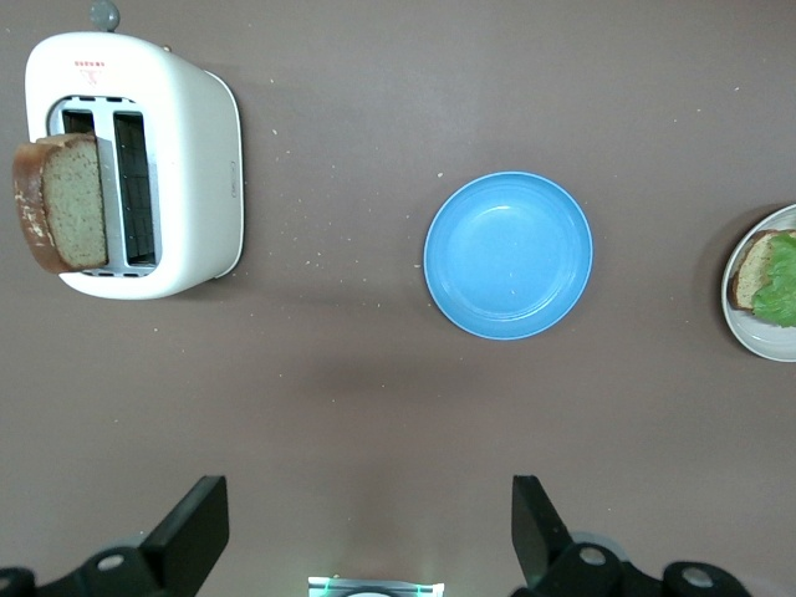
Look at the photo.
(1) Which way do we move the bread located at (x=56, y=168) to line it up with the gripper, right or left in the photo?
Solution: Right.
(2) in the photo, which way should the gripper shift sideways to get in line with the toaster?
Solution: Left.
